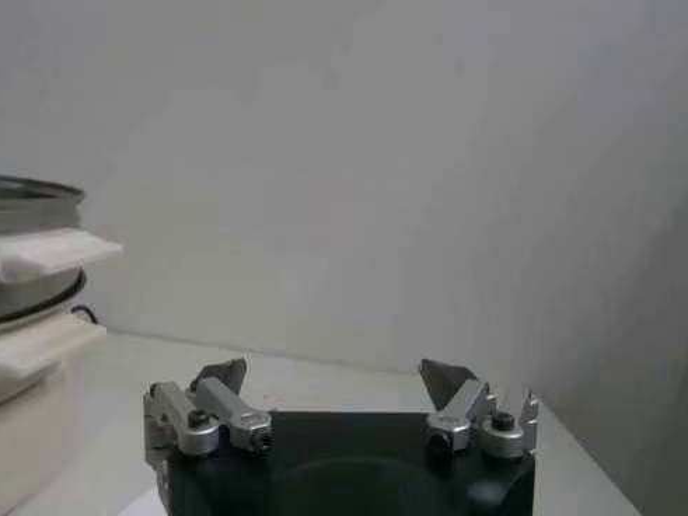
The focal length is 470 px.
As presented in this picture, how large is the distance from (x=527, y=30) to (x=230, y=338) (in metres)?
0.546

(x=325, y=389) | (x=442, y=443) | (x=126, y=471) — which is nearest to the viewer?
(x=442, y=443)

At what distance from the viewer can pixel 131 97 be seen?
60.4 cm

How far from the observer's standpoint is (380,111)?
592mm

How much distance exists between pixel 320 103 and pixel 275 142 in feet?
0.250

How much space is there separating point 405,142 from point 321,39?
166mm

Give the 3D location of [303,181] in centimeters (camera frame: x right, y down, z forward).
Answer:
(-5.5, -10.0, 61.1)

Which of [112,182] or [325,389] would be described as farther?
[112,182]

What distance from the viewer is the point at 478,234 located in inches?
24.11

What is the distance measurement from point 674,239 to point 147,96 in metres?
0.698

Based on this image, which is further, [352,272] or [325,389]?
[352,272]

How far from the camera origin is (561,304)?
0.624m

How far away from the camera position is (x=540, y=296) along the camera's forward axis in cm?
62.3

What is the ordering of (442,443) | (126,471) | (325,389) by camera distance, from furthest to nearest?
(325,389) → (126,471) → (442,443)

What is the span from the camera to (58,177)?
0.624 m

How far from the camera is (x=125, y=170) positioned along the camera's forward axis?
0.619 meters

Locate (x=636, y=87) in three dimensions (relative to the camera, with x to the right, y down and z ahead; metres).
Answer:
(0.346, -0.201, 0.573)

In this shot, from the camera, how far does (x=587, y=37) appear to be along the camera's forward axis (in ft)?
1.857

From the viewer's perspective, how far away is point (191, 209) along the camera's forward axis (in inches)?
24.55

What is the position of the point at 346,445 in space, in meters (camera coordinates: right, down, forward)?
(0.001, 0.060, 0.148)

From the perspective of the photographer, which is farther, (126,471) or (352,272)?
(352,272)

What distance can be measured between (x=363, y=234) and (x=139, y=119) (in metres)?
0.338

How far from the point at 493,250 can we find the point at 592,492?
0.292 meters
